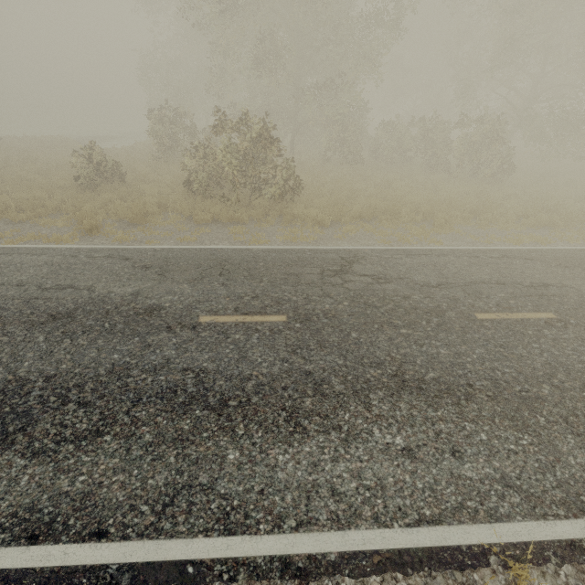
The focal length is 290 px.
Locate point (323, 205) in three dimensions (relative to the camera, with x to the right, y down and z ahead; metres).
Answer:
(1.27, -3.62, 12.14)

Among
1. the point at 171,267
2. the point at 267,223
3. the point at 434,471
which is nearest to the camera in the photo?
the point at 434,471

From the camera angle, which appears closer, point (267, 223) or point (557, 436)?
point (557, 436)

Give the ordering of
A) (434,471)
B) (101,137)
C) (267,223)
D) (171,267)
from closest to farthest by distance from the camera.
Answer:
1. (434,471)
2. (171,267)
3. (267,223)
4. (101,137)

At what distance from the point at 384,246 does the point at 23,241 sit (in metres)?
11.4

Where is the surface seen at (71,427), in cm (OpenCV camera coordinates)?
(-307, 188, 407)

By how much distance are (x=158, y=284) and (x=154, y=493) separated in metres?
4.63

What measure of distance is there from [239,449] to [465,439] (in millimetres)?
3140

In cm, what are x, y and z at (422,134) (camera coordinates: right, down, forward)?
(815, -987, 1831)

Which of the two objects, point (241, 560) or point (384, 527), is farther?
point (384, 527)

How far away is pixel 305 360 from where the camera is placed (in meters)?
5.14

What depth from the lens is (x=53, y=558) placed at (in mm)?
2996

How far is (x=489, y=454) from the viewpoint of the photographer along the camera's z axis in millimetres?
3930

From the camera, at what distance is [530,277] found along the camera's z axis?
7.76 meters

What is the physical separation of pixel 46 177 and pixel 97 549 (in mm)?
18148

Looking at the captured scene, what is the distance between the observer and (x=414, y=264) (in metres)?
8.25

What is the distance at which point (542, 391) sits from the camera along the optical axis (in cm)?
475

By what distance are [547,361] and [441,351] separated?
6.08 feet

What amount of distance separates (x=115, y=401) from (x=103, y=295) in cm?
310

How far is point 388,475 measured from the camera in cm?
369

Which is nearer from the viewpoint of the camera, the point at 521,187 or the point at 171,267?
the point at 171,267

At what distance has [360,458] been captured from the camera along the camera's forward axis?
385cm
